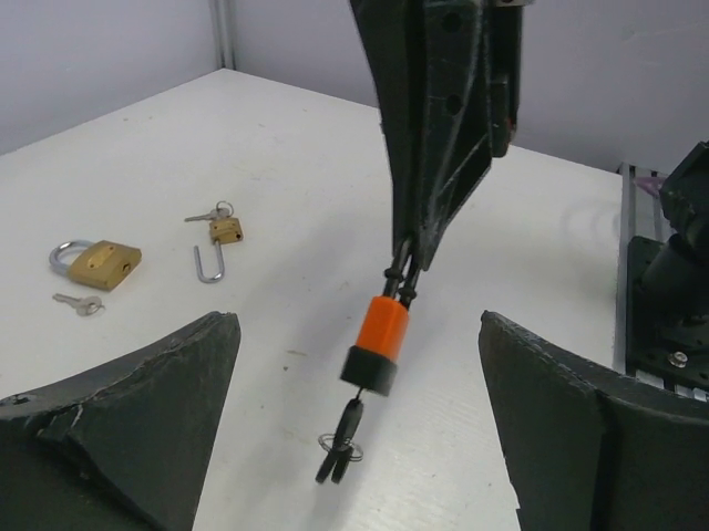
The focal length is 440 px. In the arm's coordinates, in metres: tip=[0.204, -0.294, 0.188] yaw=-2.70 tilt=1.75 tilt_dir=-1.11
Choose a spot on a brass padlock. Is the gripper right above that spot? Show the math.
Brass padlock: at (104, 262)
Spot straight below the gripper: (344, 429)
Gap right in the picture ≈ -0.213 m
Gap up in the picture ≈ 0.187 m
Picture right, in the arm's axes = (cos(yaw), sin(yaw)) = (cos(-2.70), sin(-2.70)) = (-0.904, -0.427)
Picture up, in the arm's axes = (-sin(yaw), cos(yaw)) = (0.427, -0.904)
Move = gap right × picture right + gap up × picture up = -0.213 × (-0.904, -0.427) + 0.187 × (0.427, -0.904) = (0.272, -0.078) m
New position = tip + move = (0.204, -0.294) + (0.272, -0.078) = (0.476, -0.372) m
Length of the move = √(0.272² + (-0.078)²) = 0.283 m
Lined up (within 0.02 m)? 0.283 ≥ 0.02, so no
